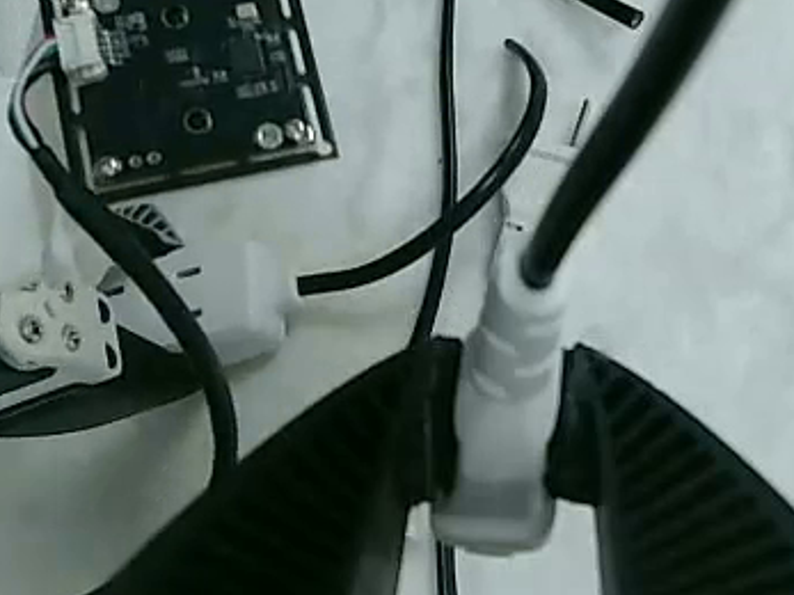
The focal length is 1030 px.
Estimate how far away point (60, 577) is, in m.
0.270
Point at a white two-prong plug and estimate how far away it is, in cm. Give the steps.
Pixel: (506, 435)
Edge pixels: (456, 393), (559, 399)
Size in the image = sqrt((559 - 456)**2 + (399 - 393)**2) = 103 px
Actual size ~ 1.3 cm
Depth = focal length * actual size / size in the image = 1030 * 1.3 / 103 = 13.0 cm
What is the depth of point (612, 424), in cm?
12.1
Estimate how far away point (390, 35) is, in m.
0.307
